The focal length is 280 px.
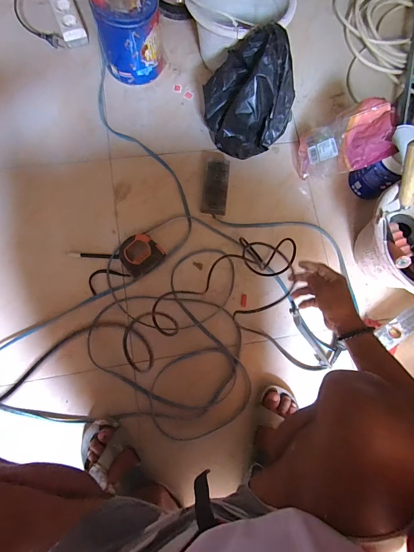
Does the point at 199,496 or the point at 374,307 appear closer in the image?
the point at 199,496

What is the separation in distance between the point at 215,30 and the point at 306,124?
30.9 centimetres

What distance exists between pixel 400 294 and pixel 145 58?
0.818m

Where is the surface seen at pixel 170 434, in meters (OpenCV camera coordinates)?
(-0.077, 0.336, 0.588)

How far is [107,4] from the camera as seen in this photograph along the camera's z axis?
0.572m

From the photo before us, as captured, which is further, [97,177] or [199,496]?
[97,177]

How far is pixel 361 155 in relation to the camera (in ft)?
1.979

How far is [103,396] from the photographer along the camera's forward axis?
595mm

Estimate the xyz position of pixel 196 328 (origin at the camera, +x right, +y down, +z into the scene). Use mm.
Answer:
(-23, 119, 627)

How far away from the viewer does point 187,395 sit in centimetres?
60.7

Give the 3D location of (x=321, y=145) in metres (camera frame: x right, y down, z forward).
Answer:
(0.267, -0.305, 0.647)

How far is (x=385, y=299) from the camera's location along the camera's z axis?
2.174 feet

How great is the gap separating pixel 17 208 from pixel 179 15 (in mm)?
671

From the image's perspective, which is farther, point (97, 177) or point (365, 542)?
point (97, 177)

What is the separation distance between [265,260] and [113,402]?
463 millimetres

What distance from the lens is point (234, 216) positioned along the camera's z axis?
0.669 meters

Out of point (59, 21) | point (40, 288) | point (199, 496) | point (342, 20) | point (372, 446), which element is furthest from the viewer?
point (342, 20)

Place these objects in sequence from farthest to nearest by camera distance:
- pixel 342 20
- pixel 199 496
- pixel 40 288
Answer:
1. pixel 342 20
2. pixel 40 288
3. pixel 199 496

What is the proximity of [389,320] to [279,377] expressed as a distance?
28.8 centimetres

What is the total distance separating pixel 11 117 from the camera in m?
0.656

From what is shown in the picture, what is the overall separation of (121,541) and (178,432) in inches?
9.55

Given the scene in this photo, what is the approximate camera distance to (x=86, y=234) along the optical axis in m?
0.635

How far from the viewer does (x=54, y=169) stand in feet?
2.099
